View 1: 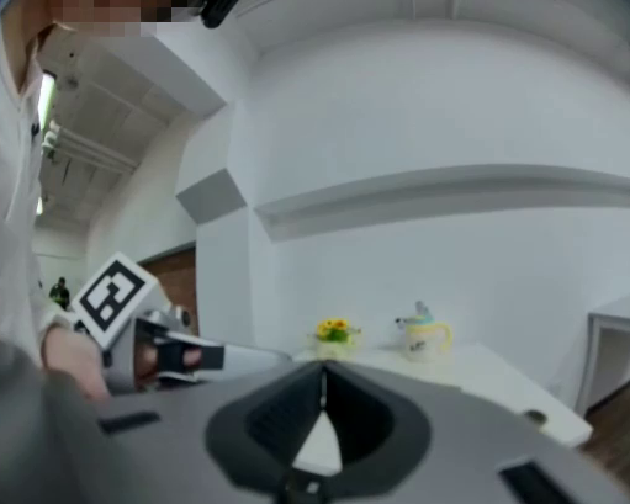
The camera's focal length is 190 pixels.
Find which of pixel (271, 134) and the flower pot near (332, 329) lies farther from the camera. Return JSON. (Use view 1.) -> {"value": "pixel (271, 134)"}
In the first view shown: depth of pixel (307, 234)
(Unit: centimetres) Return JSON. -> {"value_cm": 91.8}
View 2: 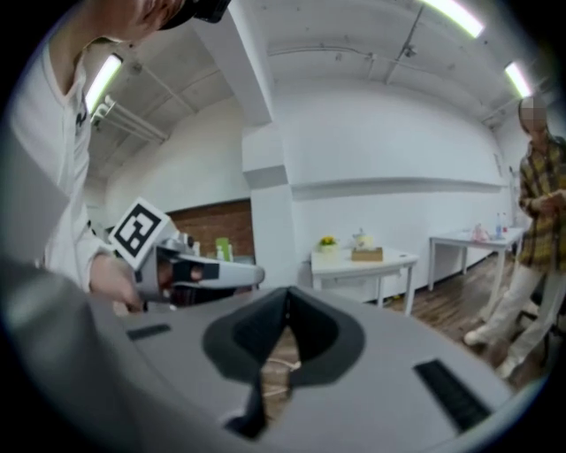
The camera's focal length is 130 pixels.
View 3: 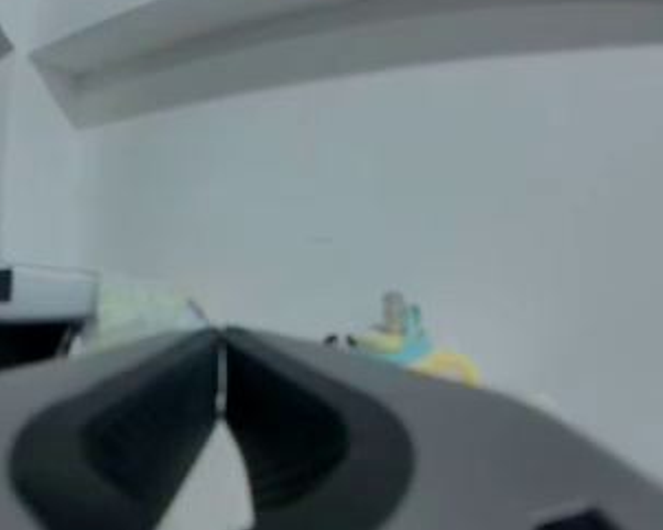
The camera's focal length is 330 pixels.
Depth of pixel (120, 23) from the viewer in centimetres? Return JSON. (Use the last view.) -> {"value_cm": 39.8}
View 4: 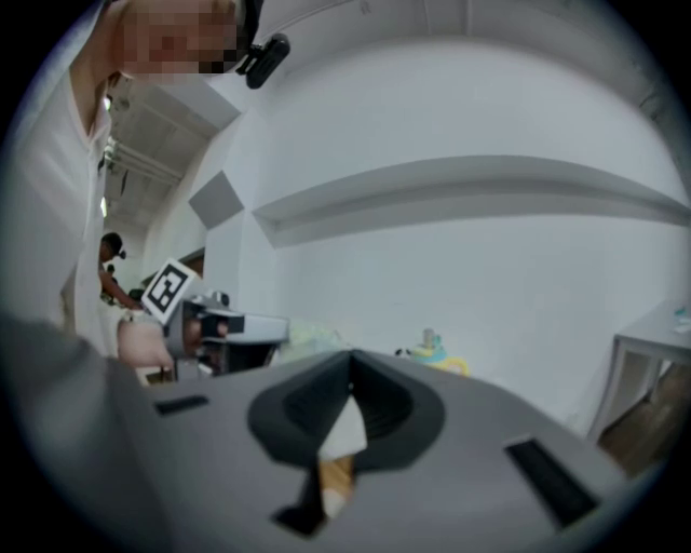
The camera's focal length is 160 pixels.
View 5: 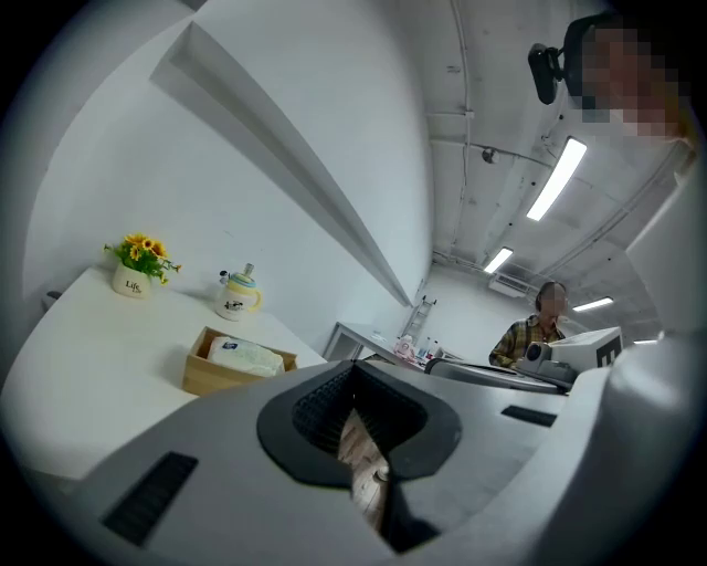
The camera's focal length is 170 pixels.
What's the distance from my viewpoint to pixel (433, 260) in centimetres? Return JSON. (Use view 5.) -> {"value_cm": 435.6}
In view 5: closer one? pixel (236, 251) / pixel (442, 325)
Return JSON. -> {"value": "pixel (236, 251)"}
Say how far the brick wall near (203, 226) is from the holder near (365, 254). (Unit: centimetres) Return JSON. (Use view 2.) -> {"value_cm": 183.8}
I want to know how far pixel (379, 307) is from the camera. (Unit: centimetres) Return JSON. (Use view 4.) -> {"value_cm": 56.8}
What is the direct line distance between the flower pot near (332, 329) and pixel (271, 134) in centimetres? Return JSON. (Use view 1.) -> {"value_cm": 99.8}
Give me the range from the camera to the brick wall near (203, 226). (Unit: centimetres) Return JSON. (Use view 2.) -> {"value_cm": 161.9}
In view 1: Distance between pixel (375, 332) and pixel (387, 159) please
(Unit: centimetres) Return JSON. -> {"value_cm": 72.2}
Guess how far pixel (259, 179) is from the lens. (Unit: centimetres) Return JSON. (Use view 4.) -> {"value_cm": 65.0}
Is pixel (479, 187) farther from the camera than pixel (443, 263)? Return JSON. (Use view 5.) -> {"value": false}
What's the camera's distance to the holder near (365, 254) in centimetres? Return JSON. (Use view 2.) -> {"value_cm": 84.0}
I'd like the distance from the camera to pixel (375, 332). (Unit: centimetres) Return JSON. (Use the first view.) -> {"value_cm": 74.1}
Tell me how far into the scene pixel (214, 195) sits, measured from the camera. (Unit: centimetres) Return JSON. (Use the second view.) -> {"value_cm": 144.5}
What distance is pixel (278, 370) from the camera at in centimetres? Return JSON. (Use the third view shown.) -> {"value_cm": 9.2}
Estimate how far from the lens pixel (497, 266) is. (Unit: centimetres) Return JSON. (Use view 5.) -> {"value_cm": 262.6}
